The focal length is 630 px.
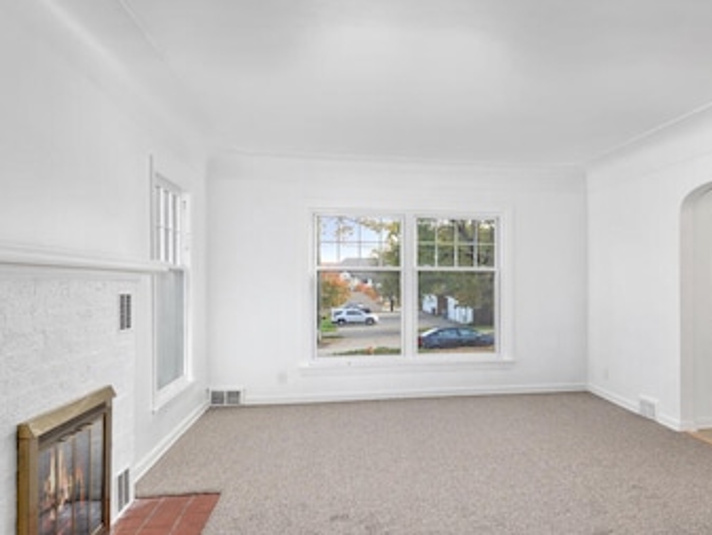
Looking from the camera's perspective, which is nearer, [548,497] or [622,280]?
[548,497]

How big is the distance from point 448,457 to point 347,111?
2.62 meters

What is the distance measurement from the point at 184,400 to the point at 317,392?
1.45m

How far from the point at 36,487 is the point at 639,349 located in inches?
193

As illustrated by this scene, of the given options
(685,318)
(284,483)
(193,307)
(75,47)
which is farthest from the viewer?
(193,307)

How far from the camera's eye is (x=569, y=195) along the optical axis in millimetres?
6831

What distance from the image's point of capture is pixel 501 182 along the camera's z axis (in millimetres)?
6780

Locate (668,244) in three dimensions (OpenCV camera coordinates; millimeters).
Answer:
(2692, -200, 5105)

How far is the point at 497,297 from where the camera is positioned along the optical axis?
687 cm

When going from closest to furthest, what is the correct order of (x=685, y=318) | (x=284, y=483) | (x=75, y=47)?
(x=75, y=47), (x=284, y=483), (x=685, y=318)

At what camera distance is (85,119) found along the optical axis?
11.7 ft

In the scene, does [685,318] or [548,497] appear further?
[685,318]

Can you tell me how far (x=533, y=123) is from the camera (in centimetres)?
487

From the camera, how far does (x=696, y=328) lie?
4.96 metres

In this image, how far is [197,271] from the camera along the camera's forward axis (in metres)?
6.09

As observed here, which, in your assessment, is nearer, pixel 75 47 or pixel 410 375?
pixel 75 47

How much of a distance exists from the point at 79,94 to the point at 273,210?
10.5 ft

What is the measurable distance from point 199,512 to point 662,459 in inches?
120

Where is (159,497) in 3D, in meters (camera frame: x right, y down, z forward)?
(-1.13, 1.37, 3.97)

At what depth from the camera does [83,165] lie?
139 inches

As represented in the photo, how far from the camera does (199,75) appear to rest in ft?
13.3

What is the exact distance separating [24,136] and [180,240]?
2782 millimetres

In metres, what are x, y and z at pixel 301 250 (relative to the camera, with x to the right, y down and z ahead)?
(-0.52, -0.17, 6.65)
